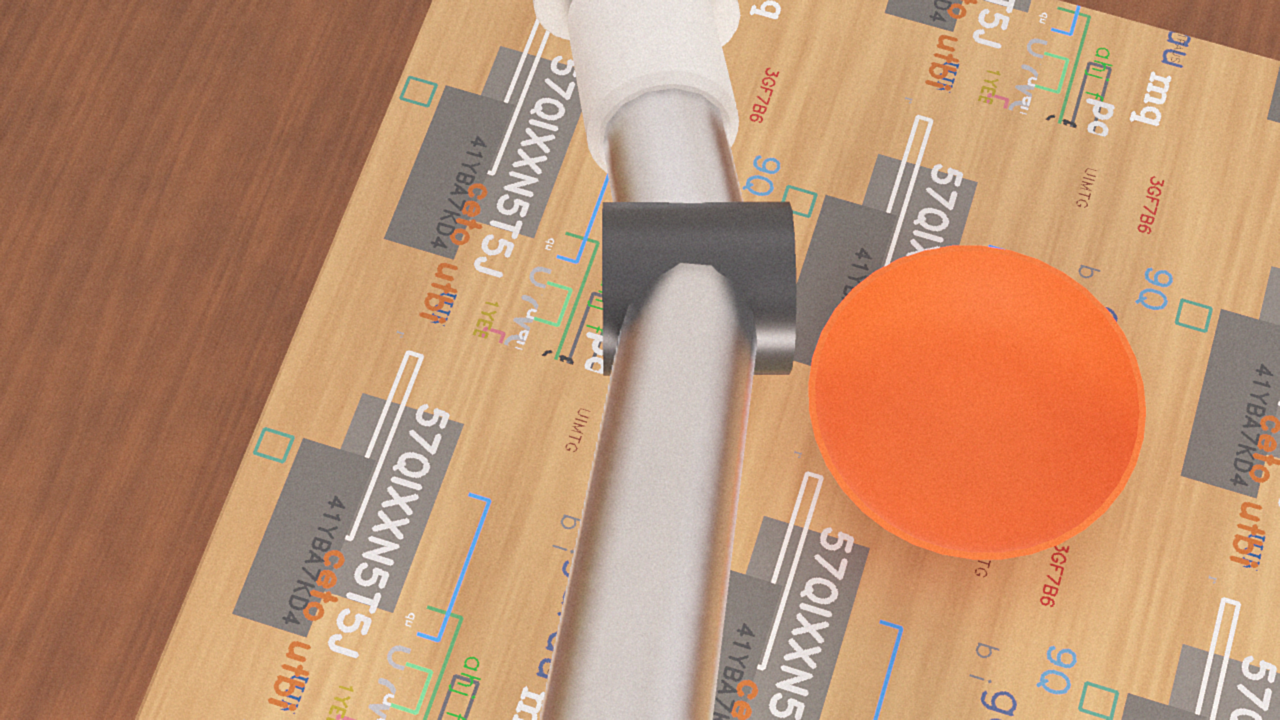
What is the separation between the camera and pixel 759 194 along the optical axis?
3.501 ft

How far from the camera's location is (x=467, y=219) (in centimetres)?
106.1

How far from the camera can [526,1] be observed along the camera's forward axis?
1.107m

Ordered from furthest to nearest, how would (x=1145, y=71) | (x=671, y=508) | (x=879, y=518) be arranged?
(x=1145, y=71), (x=879, y=518), (x=671, y=508)

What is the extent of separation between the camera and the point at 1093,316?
3.302ft

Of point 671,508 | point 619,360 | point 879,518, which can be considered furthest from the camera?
point 879,518

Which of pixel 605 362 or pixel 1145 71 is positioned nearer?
pixel 605 362

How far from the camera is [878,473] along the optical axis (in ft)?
3.293

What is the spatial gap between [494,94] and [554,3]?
1.078 ft

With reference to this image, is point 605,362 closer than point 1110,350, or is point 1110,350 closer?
point 605,362

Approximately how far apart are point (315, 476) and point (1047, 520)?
0.329 m

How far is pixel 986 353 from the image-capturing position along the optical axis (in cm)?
103.2

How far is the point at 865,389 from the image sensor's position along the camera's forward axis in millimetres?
1019

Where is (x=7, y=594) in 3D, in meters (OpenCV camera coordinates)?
(-0.478, 0.177, 1.686)

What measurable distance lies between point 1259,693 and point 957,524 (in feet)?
0.491

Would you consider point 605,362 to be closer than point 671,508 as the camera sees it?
No

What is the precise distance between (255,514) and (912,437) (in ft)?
0.982

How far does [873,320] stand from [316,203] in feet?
2.893

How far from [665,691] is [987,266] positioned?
0.543m

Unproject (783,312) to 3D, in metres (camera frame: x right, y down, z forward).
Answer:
(0.042, -0.014, 0.653)

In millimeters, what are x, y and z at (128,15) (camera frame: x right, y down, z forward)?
(-431, -290, 1878)

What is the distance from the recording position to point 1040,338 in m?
1.025

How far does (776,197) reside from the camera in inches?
41.99
